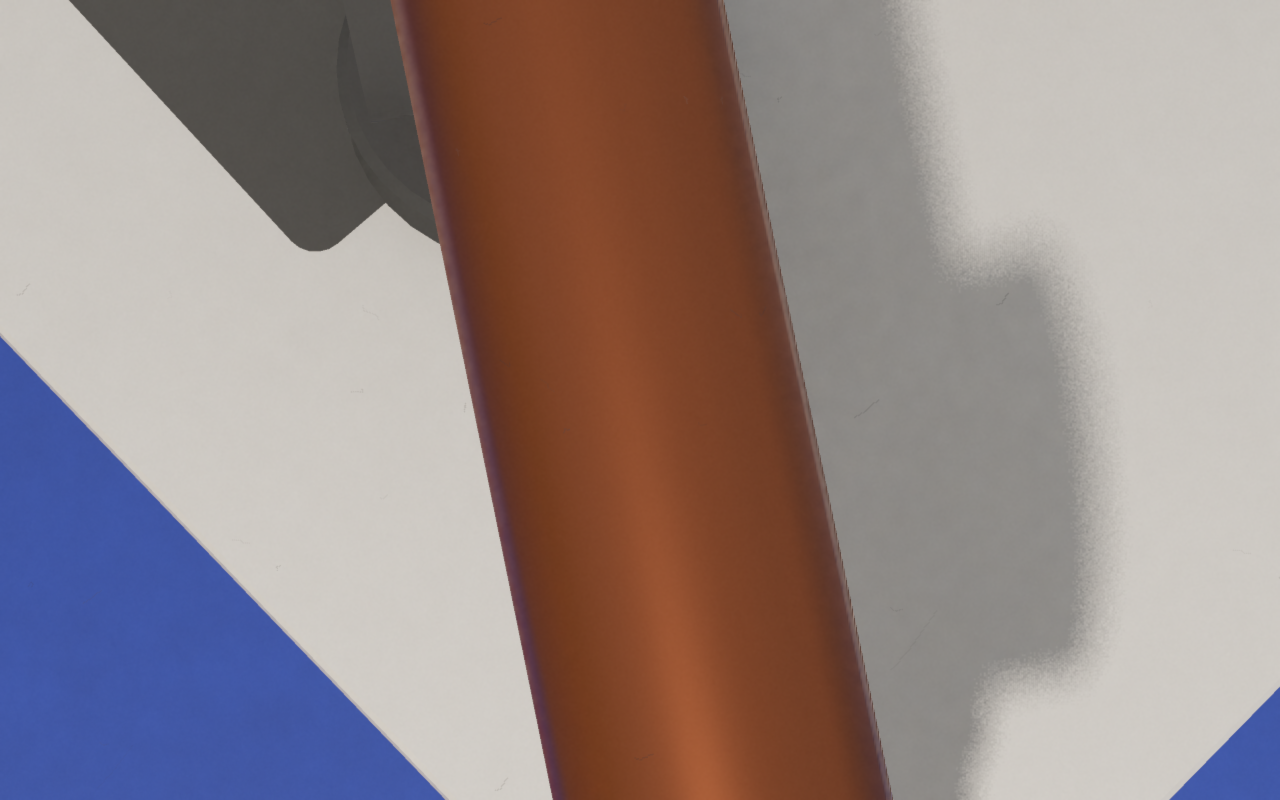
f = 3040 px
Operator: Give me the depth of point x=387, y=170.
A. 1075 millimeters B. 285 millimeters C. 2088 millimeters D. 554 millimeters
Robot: A. 1075 millimeters
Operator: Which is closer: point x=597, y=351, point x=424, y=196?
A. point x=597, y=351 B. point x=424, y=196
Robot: A. point x=597, y=351
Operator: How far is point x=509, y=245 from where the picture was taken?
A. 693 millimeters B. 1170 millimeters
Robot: A. 693 millimeters
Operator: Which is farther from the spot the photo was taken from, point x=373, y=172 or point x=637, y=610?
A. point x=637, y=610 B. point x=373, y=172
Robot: B. point x=373, y=172
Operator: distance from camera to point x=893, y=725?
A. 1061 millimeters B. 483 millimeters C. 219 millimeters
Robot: A. 1061 millimeters
